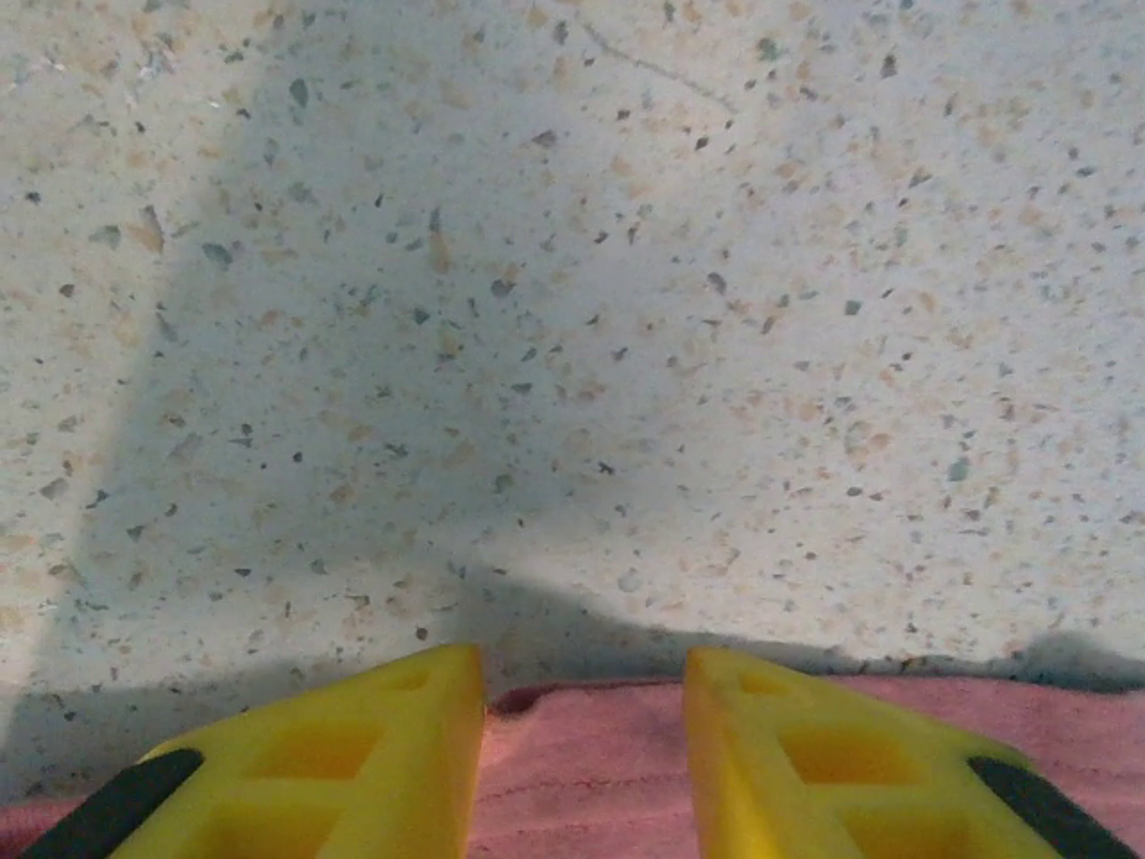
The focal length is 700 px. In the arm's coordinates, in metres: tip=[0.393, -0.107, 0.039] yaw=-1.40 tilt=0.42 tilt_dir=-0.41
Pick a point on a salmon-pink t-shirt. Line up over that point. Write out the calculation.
Salmon-pink t-shirt: pixel (591, 770)
Going straight down, the gripper lands at: (547, 613)
Gap right in the image ≈ 0.007 m
Gap up in the image ≈ -0.027 m
Image right, in the arm's axes = (cos(yaw), sin(yaw)) = (cos(-1.40), sin(-1.40)) = (0.170, -0.985)
Image up, in the arm's axes = (-sin(yaw), cos(yaw)) = (0.985, 0.170)
Move = gap right * image right + gap up * image up = 0.007 * (0.170, -0.985) + (-0.027) * (0.985, 0.170) = (-0.025, -0.011) m
Target = tip + move = (0.393, -0.107) + (-0.025, -0.011) = (0.368, -0.118) m
Distance to move = sqrt((-0.025)^2 + (-0.011)^2) = 0.027 m
Lined up already (within 0.02 m)? 0.027 >= 0.02, so no
